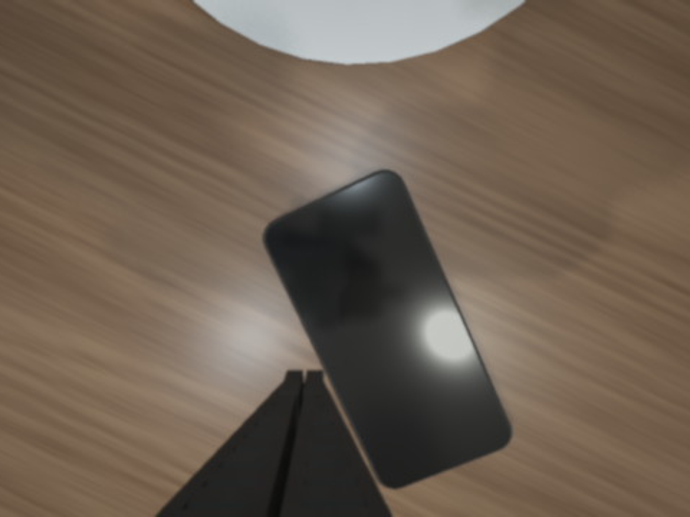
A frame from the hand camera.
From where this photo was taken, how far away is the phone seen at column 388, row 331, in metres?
about 0.165 metres
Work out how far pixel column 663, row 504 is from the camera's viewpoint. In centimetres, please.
about 18.2 centimetres
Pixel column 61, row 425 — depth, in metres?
about 0.181 metres
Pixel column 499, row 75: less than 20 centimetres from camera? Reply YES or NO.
YES
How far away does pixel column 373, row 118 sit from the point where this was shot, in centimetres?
about 16.2 centimetres
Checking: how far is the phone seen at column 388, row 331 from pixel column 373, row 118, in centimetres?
about 10.4 centimetres
